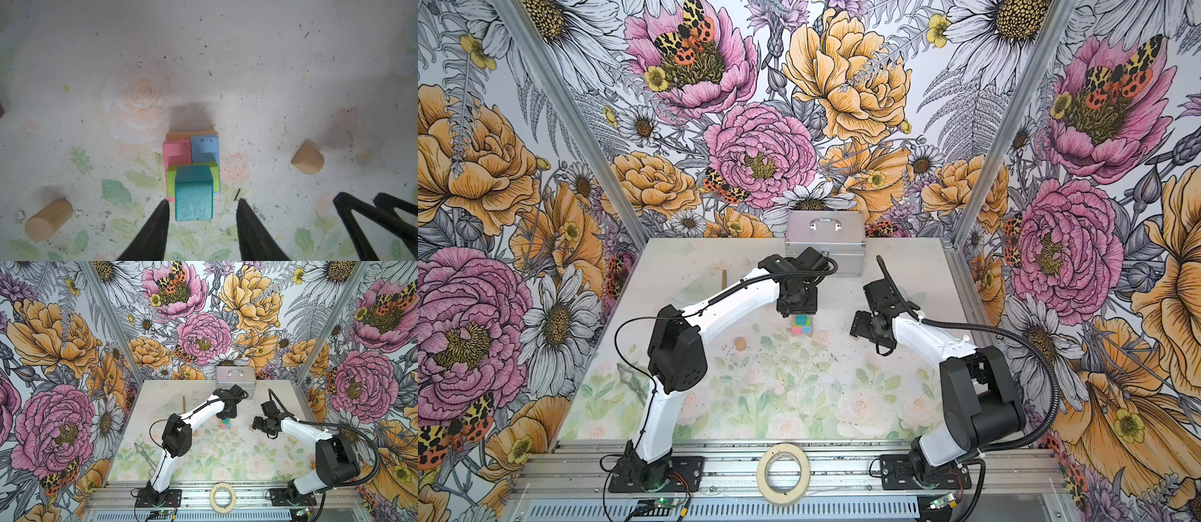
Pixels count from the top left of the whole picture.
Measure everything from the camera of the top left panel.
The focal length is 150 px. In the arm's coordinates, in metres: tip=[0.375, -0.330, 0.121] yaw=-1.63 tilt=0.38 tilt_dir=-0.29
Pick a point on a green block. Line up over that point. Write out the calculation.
Green block: at (170, 180)
Spot straight below the gripper: (200, 195)
Gap right in the image ≈ -0.026 m
Gap up in the image ≈ -0.003 m
Image right, in the arm's axes = (cos(yaw), sin(yaw)) = (cos(-1.63), sin(-1.63)) = (-0.059, -0.998)
Image up, in the arm's axes = (-sin(yaw), cos(yaw)) = (0.998, -0.059)
Move = gap right × image right + gap up × image up = -0.026 × (-0.059, -0.998) + (-0.003) × (0.998, -0.059) = (-0.001, 0.026) m
Target = tip + move = (0.375, -0.330) + (-0.001, 0.026) = (0.374, -0.304) m
Distance to move = √((-0.001)² + 0.026²) = 0.026 m
Lined up already (within 0.02 m)? 0.026 ≥ 0.02, so no
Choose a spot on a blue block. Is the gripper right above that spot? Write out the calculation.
Blue block: at (205, 146)
Spot straight below the gripper: (200, 195)
Gap right in the image ≈ 0.008 m
Gap up in the image ≈ 0.024 m
Image right, in the arm's axes = (cos(yaw), sin(yaw)) = (cos(-1.63), sin(-1.63)) = (-0.059, -0.998)
Image up, in the arm's axes = (-sin(yaw), cos(yaw)) = (0.998, -0.059)
Move = gap right × image right + gap up × image up = 0.008 × (-0.059, -0.998) + 0.024 × (0.998, -0.059) = (0.023, -0.009) m
Target = tip + move = (0.375, -0.330) + (0.023, -0.009) = (0.398, -0.339) m
Distance to move = √(0.023² + (-0.009)²) = 0.025 m
Lined up (within 0.02 m)? 0.025 ≥ 0.02, so no
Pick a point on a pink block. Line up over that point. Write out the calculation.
Pink block: at (176, 151)
Spot straight below the gripper: (200, 195)
Gap right in the image ≈ -0.021 m
Gap up in the image ≈ 0.021 m
Image right, in the arm's axes = (cos(yaw), sin(yaw)) = (cos(-1.63), sin(-1.63)) = (-0.059, -0.998)
Image up, in the arm's axes = (-sin(yaw), cos(yaw)) = (0.998, -0.059)
Move = gap right × image right + gap up × image up = -0.021 × (-0.059, -0.998) + 0.021 × (0.998, -0.059) = (0.022, 0.020) m
Target = tip + move = (0.375, -0.330) + (0.022, 0.020) = (0.397, -0.310) m
Distance to move = √(0.022² + 0.020²) = 0.030 m
Lined up already (within 0.02 m)? 0.030 ≥ 0.02, so no
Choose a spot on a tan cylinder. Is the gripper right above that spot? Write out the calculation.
Tan cylinder: at (48, 220)
Spot straight below the gripper: (200, 195)
Gap right in the image ≈ -0.166 m
Gap up in the image ≈ -0.056 m
Image right, in the arm's axes = (cos(yaw), sin(yaw)) = (cos(-1.63), sin(-1.63)) = (-0.059, -0.998)
Image up, in the arm's axes = (-sin(yaw), cos(yaw)) = (0.998, -0.059)
Move = gap right × image right + gap up × image up = -0.166 × (-0.059, -0.998) + (-0.056) × (0.998, -0.059) = (-0.046, 0.169) m
Target = tip + move = (0.375, -0.330) + (-0.046, 0.169) = (0.329, -0.161) m
Distance to move = √((-0.046)² + 0.169²) = 0.175 m
Lined up (within 0.02 m)? 0.175 ≥ 0.02, so no
